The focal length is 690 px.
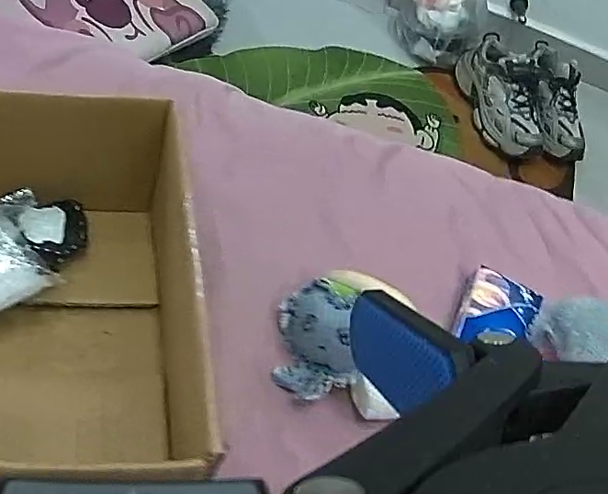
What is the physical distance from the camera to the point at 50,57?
1.436ft

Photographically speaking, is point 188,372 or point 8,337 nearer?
point 188,372

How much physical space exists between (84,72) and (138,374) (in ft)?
0.72

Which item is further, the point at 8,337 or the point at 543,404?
the point at 8,337

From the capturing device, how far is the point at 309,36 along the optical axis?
1240 mm

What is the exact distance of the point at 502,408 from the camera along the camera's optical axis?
8.5cm

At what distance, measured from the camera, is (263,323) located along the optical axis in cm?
38.5

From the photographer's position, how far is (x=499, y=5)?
52.31 inches

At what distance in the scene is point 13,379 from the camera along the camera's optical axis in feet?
1.04

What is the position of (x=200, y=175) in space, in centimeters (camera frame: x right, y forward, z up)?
(-6.5, 42.5, 4.5)

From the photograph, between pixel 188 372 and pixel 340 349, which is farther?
pixel 340 349

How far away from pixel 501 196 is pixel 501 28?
2.968 ft

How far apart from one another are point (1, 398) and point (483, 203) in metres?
0.34

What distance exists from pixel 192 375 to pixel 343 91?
955 millimetres

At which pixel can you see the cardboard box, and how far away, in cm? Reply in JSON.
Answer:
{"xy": [37, 256], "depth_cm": 31.6}

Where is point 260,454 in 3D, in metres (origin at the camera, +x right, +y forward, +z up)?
(-0.018, 0.341, -0.107)

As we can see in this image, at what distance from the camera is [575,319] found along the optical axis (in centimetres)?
37.1

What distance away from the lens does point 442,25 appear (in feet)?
3.95
